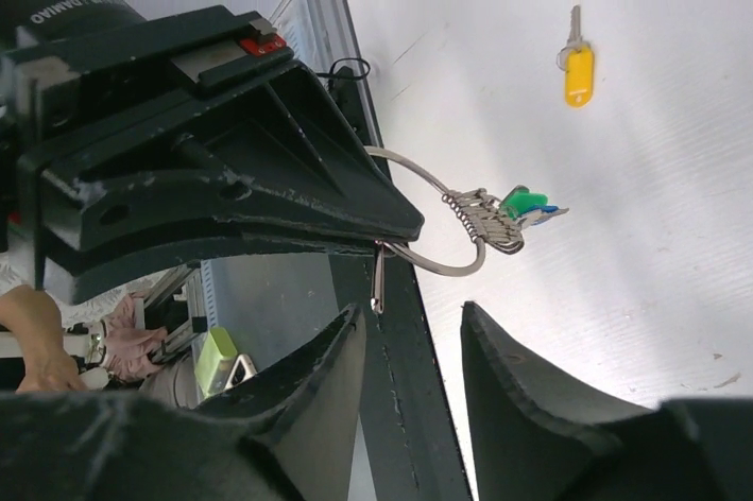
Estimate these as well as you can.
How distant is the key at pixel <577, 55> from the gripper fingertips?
0.312 m.
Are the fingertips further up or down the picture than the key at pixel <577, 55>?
Down.
